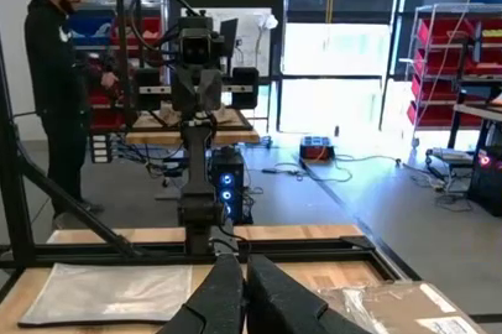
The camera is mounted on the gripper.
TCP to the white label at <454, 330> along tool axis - 276 millimeters.
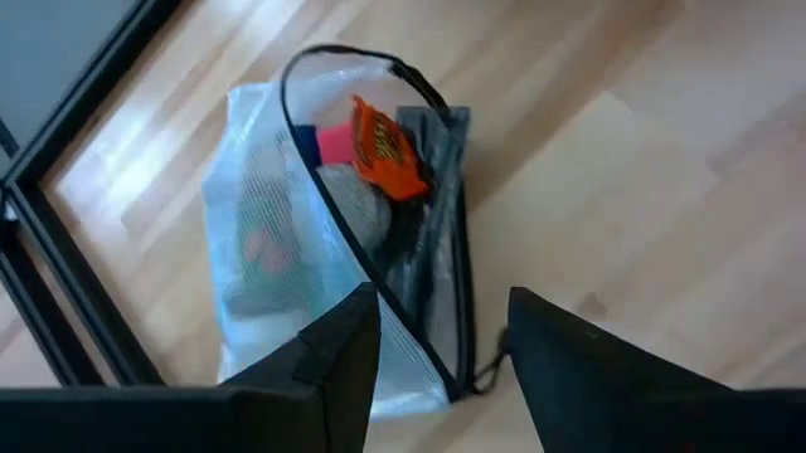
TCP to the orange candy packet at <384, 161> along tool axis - 156 millimeters.
